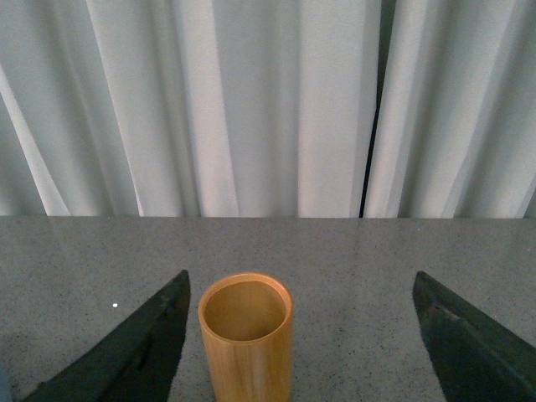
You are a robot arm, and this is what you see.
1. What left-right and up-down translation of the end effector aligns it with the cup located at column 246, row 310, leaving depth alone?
Left by 1.2 inches; down by 7.2 inches
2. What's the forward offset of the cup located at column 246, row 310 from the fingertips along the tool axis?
6.1 inches
